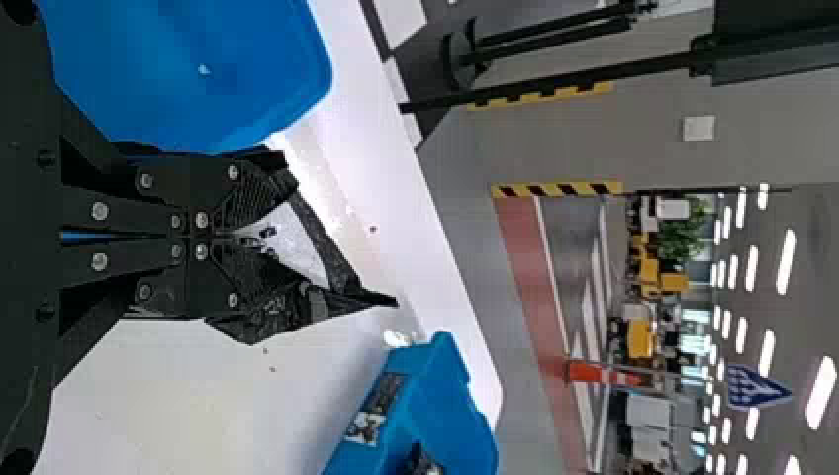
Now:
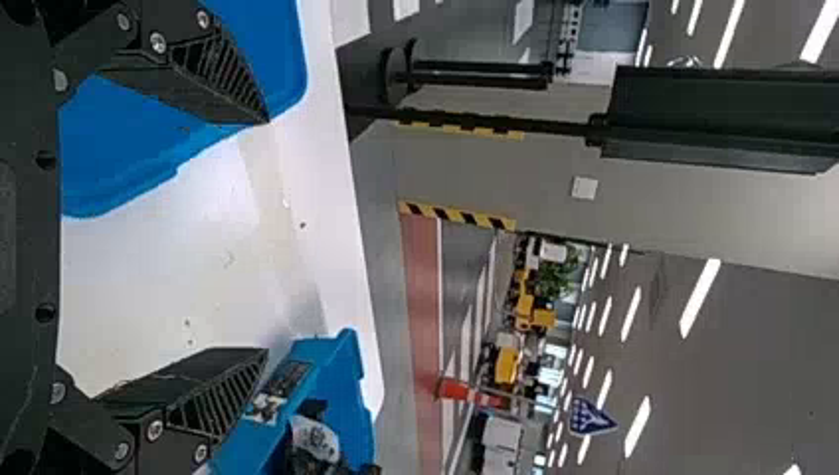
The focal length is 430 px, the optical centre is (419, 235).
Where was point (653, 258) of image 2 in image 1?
[804, 192]
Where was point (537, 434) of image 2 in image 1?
[690, 409]
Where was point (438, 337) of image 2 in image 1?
[557, 318]
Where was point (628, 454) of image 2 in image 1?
[814, 425]
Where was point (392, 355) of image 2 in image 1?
[512, 343]
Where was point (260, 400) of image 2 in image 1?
[360, 419]
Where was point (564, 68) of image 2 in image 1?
[649, 4]
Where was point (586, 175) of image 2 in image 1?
[698, 113]
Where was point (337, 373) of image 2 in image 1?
[438, 380]
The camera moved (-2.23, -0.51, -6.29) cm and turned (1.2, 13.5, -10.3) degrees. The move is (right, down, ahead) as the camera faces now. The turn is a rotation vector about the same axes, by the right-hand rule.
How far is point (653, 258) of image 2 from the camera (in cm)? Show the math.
In image 1: (804, 192)
Lens distortion: small
Without the rotation = (804, 192) rotated by (-1.2, -13.5, 10.3) degrees = (652, 258)
Disparity in x = 652 - 653 = -1 px, too small to triangulate
Depth by eye ≈ 668.9 cm
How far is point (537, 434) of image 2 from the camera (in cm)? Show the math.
In image 1: (690, 409)
Lens distortion: small
Without the rotation = (690, 409) rotated by (-1.2, -13.5, 10.3) degrees = (535, 435)
Disparity in x = 535 - 537 = -2 px, too small to triangulate
Depth by eye ≈ 893.4 cm
